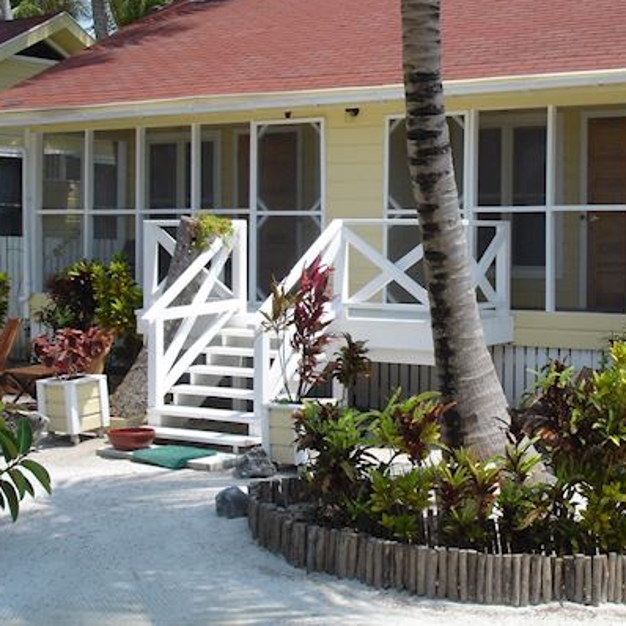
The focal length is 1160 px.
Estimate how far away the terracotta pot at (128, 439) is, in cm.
1017.2
